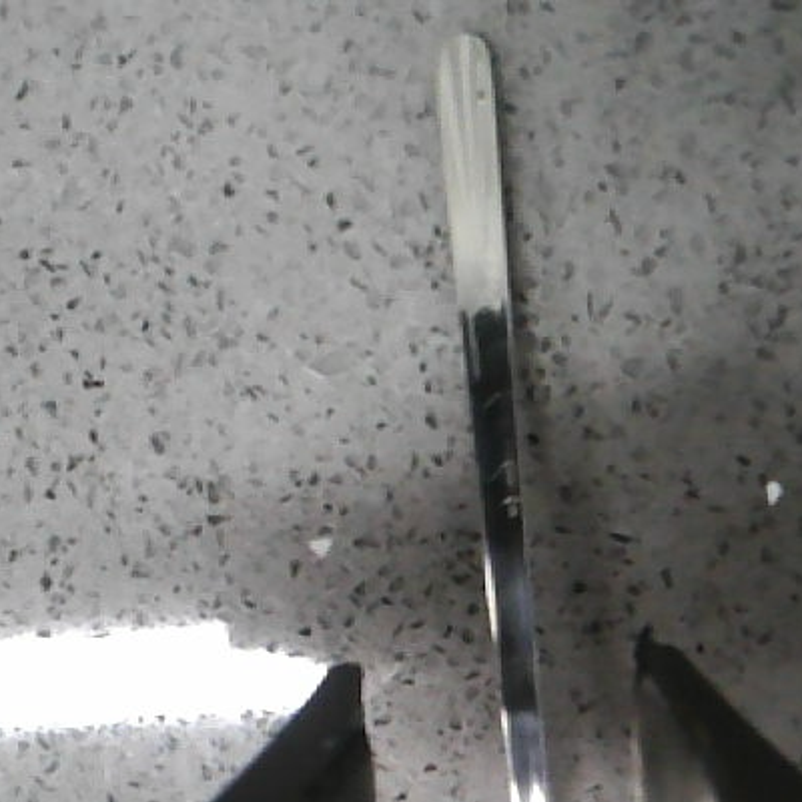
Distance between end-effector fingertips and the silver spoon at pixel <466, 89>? ~9.5 cm
